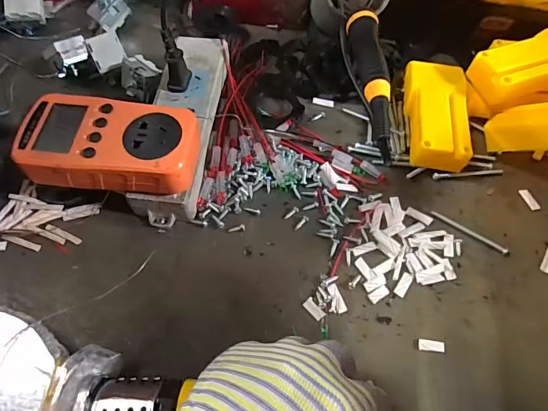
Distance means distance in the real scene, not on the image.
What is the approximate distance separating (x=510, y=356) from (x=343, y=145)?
203mm

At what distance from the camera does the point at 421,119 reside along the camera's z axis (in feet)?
1.15

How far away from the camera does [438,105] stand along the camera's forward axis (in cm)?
35.8

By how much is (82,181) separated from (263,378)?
19.1 centimetres

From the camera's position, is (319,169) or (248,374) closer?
(248,374)

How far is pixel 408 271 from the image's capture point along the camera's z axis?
31.4cm

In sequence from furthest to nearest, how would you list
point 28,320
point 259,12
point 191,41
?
point 259,12 → point 191,41 → point 28,320

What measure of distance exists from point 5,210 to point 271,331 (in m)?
0.24

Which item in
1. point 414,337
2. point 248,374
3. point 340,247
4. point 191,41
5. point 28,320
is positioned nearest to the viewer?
point 248,374

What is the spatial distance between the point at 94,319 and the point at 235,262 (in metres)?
0.11

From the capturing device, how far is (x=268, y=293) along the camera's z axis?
0.30 metres

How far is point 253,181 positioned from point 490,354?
216mm

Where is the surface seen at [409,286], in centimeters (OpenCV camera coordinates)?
(10.1, 6.1, 30.8)

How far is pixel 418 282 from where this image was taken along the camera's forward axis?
1.017ft

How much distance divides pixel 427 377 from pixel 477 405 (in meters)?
0.03

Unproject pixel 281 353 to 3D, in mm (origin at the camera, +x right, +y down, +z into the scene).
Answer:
(3, 76, 205)

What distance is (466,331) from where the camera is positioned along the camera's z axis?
296mm

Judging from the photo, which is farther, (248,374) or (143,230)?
(143,230)

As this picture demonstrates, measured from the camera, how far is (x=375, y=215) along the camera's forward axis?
33.5 cm

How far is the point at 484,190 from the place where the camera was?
35.7 centimetres

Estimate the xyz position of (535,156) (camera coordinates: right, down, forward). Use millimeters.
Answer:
(231, -44, 374)

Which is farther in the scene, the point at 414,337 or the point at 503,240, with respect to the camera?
the point at 503,240

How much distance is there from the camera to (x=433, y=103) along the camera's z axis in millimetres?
358
